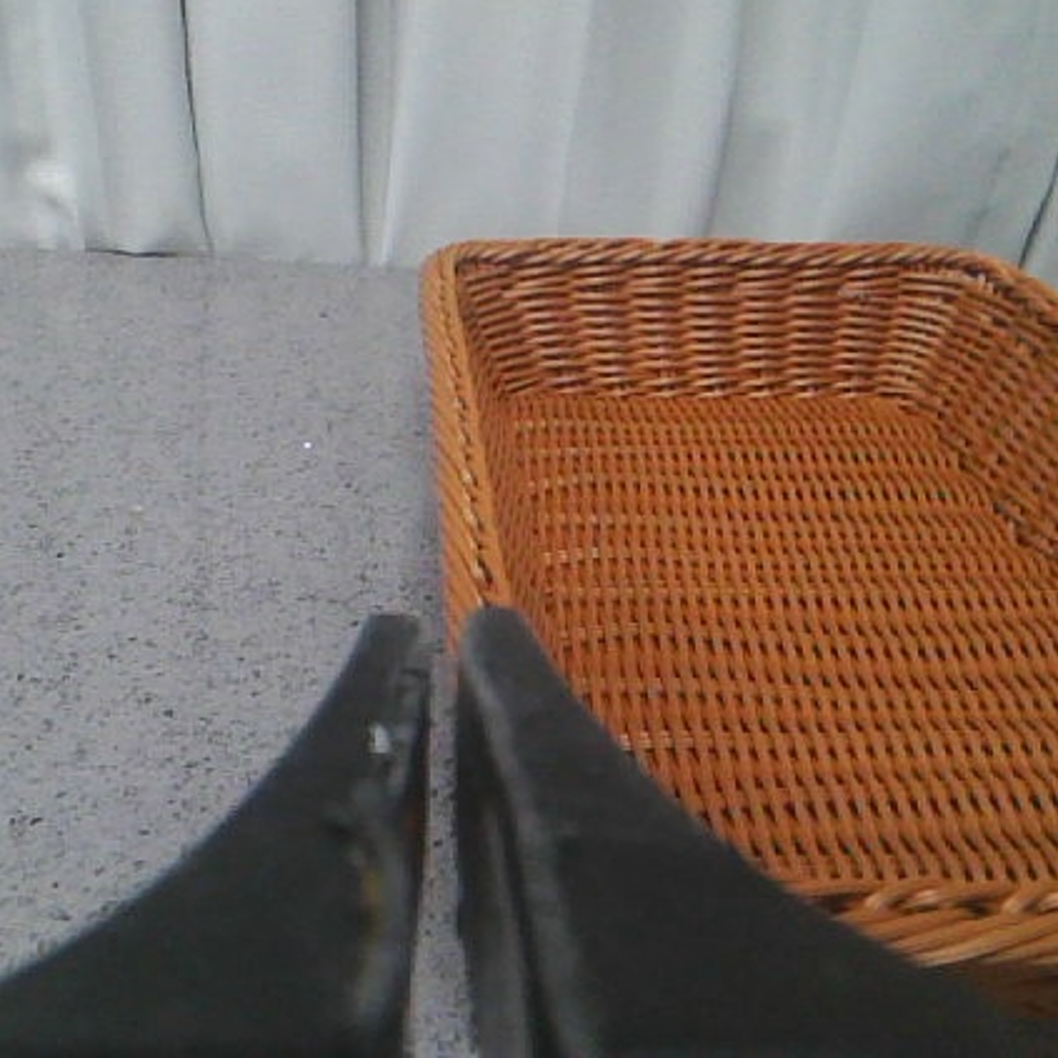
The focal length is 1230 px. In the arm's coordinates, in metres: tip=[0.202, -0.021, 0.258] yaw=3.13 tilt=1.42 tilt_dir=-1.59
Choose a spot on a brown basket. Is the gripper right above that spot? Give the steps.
Brown basket: pixel (856, 531)
Where the gripper would land: below the picture
Error right in the picture ≈ 0.159 m
Error up in the picture ≈ 0.262 m
Picture right, in the arm's axes = (cos(yaw), sin(yaw)) = (cos(3.13), sin(3.13)) = (-1.000, 0.012)
Picture up, in the arm's axes = (-sin(yaw), cos(yaw)) = (-0.012, -1.000)
Move = error right × picture right + error up × picture up = 0.159 × (-1.000, 0.012) + 0.262 × (-0.012, -1.000) = (-0.162, -0.260) m
New position = tip + move = (0.202, -0.021) + (-0.162, -0.260) = (0.040, -0.281) m
Length of the move = √((-0.162)² + (-0.260)²) = 0.306 m
Lined up (within 0.02 m)? 0.306 ≥ 0.02, so no
